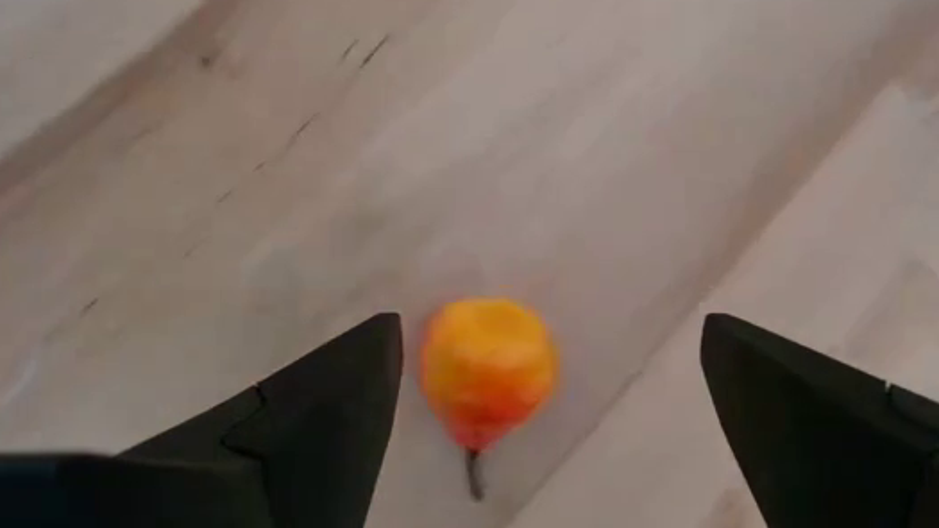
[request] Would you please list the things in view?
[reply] Toy-like fruit, wooden surface, gripper fingers
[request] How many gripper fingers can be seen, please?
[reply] Two gripper fingers can be seen.
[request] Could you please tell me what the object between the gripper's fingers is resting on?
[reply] The orange and red pear-shaped object is resting on a pale wooden surface.
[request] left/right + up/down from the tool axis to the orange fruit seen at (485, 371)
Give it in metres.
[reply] 0.014 metres to the left; 0.009 metres down
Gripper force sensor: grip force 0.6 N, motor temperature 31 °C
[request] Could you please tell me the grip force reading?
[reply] The grip force reading is 0.6 N.
